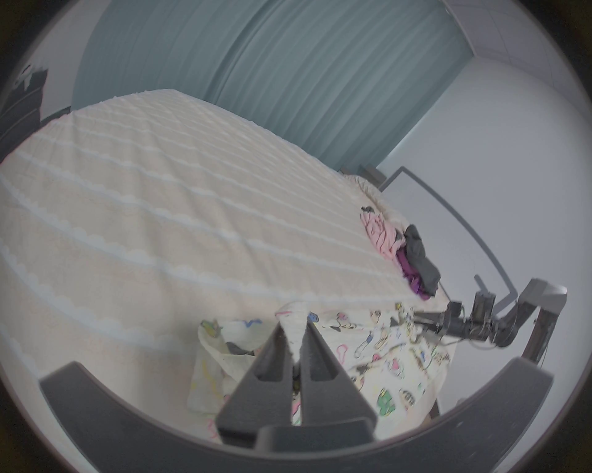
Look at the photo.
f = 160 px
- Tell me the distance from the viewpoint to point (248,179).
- 35.6 centimetres
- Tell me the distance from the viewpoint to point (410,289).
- 50.4 centimetres
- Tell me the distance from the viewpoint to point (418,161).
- 122.7 centimetres
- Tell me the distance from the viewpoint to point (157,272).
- 13.0 centimetres
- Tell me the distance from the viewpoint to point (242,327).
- 13.2 centimetres
